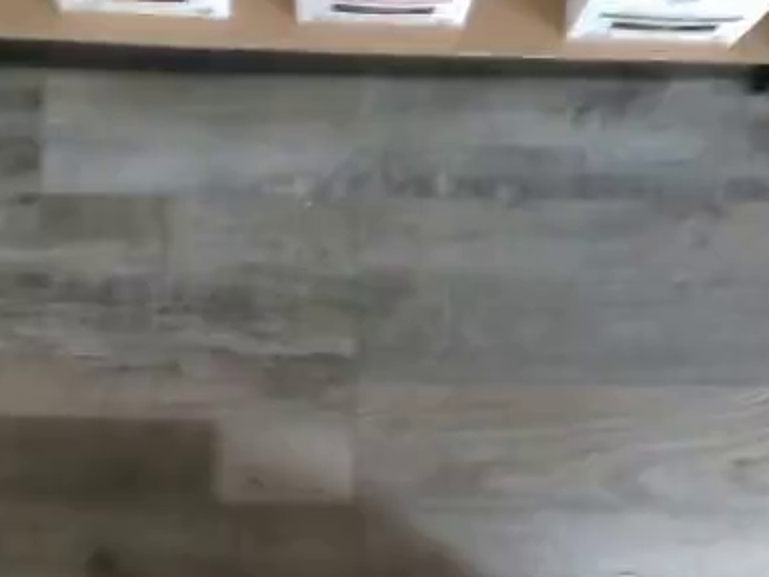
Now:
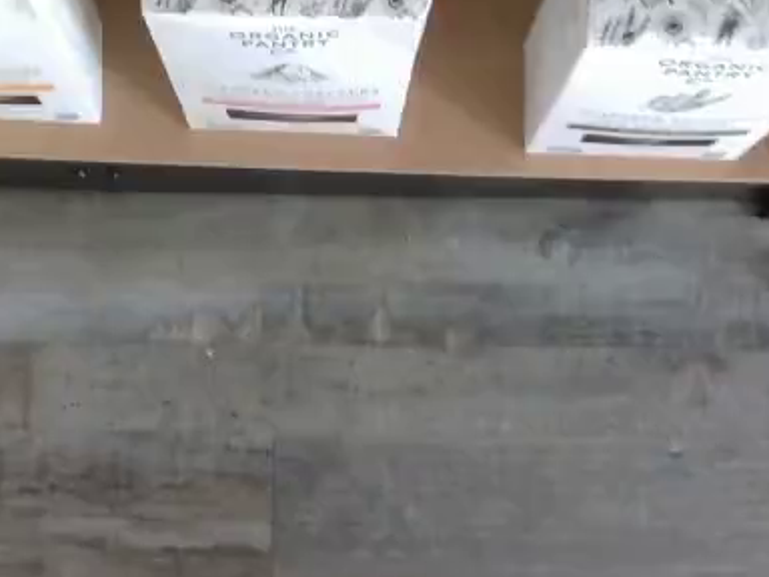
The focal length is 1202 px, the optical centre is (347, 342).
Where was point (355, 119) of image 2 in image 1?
[432, 11]
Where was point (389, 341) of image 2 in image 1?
[450, 195]
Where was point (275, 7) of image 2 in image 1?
out of view
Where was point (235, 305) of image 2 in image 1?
[328, 165]
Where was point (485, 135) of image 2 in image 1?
[534, 24]
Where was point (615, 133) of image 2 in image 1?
[637, 20]
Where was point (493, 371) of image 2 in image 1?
[535, 218]
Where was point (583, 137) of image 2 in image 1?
[612, 24]
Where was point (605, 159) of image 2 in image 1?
[629, 43]
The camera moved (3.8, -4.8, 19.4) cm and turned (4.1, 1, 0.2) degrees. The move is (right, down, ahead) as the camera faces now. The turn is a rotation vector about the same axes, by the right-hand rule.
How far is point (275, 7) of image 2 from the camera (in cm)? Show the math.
Match in image 1: out of view, so can't triangulate
Estimated depth ≈ 51.2 cm
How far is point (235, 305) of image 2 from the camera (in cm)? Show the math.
Match in image 1: (328, 165)
Lens distortion: small
Without the rotation = (328, 165) rotated by (-4.1, -1, -0.2) degrees = (307, 252)
Disparity in x = 307 - 235 = 72 px
Pixels from centre = 307 - 347 = -40 px
Depth = (focal length × move right - pixels from centre × move ahead) / disparity = (1202 × 3.8 - (-40) × 19.4) / 72 = (4567.6 - (-776)) / 72 = 5343.6 / 72 = 74.2 cm
